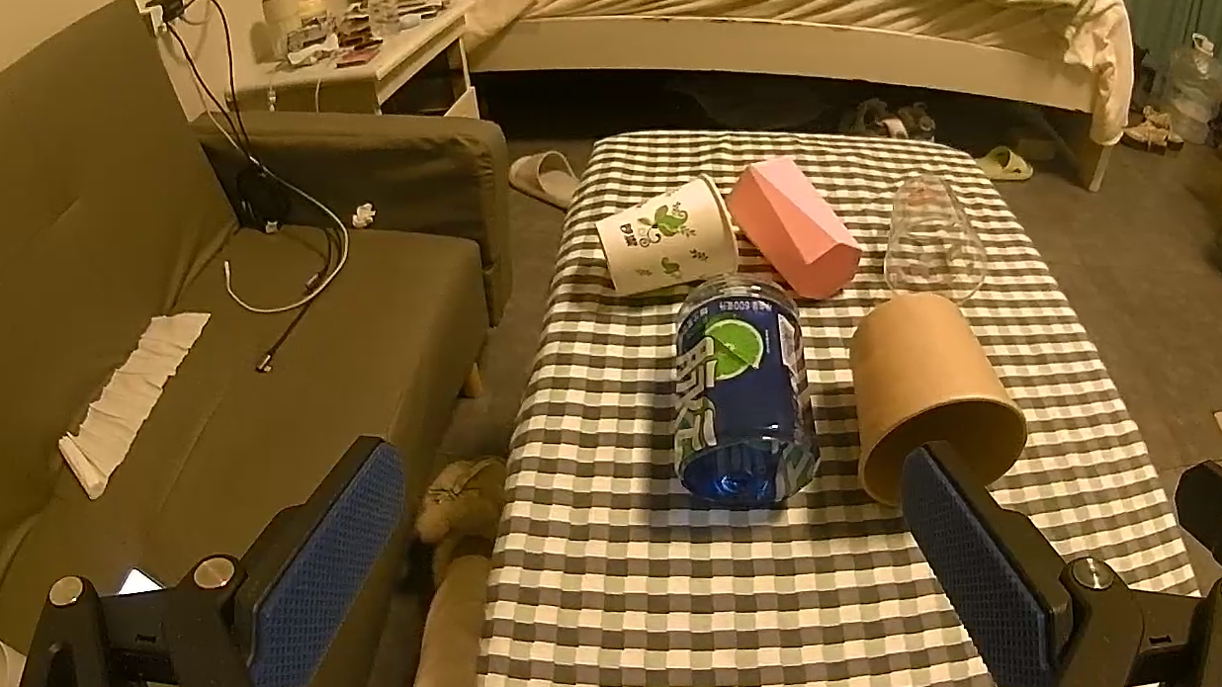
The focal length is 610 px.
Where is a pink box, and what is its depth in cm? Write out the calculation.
Pixel: (774, 204)
Opposite edges: (746, 169), (841, 287)
Span in pixels = sqrt((841 - 746)**2 + (287 - 169)**2) = 151 px
Real span ~ 10.6 cm
Distance from the camera = focal length * real span / span in pixels = 610 * 10.6 / 151 = 42.8 cm
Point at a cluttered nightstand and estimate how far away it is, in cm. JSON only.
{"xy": [434, 47], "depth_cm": 116.8}
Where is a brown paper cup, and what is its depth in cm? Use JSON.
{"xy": [928, 382], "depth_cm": 24.4}
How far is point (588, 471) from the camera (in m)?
0.305
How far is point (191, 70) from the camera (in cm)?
82.2
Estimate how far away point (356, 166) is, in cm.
79.7
